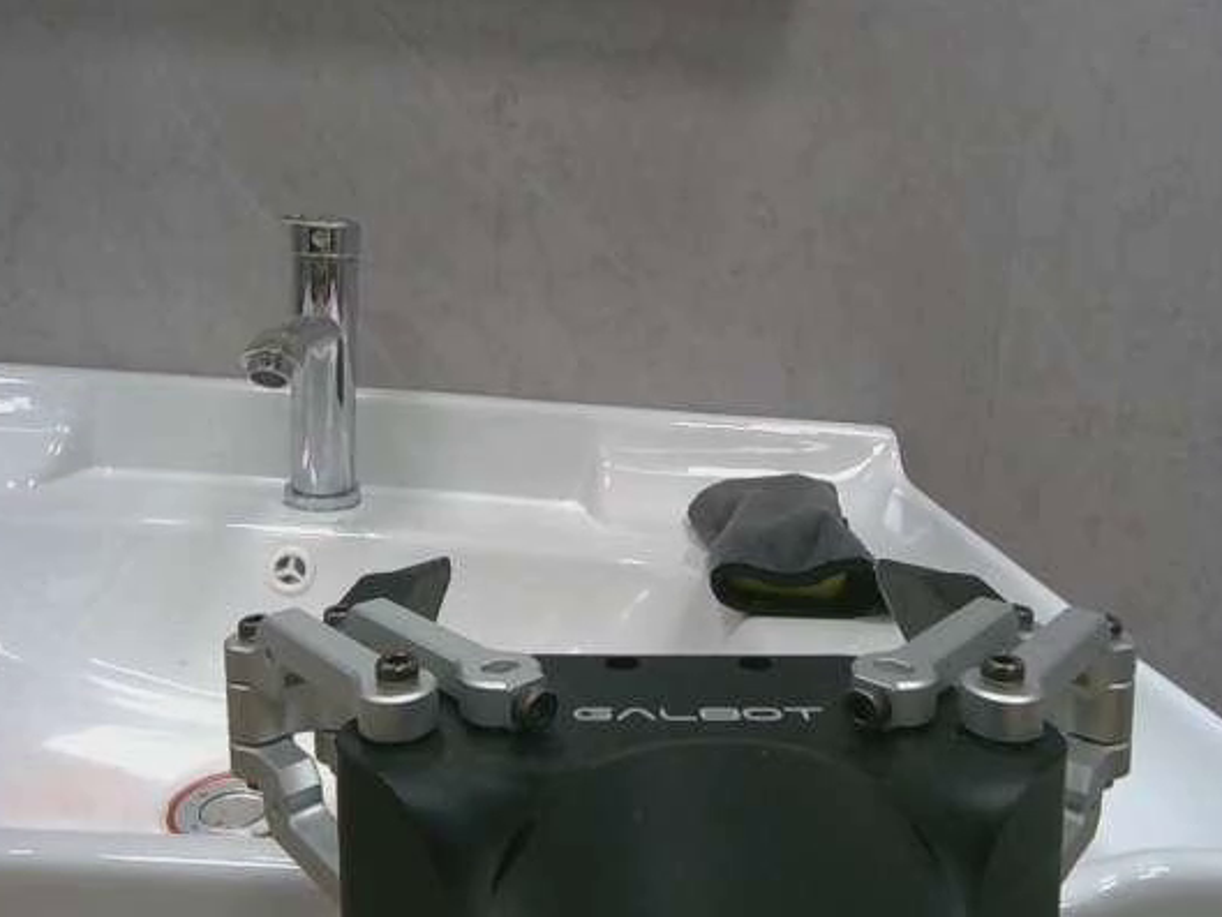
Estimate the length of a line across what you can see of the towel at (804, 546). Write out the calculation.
True size: about 8.5 cm
Edges: (704, 552), (861, 543)
Size in pixels = sqrt((861 - 704)^2 + (552 - 543)^2) = 157 px
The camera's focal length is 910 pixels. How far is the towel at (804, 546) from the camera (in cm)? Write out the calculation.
Depth = focal length * true size / size in pixels = 910 * 8.5 / 157 = 49.3 cm
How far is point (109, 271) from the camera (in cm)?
65.5
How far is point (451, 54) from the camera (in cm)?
64.2
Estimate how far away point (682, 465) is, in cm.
64.7
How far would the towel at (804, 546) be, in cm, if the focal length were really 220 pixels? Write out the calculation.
Depth = focal length * true size / size in pixels = 220 * 8.5 / 157 = 11.9 cm
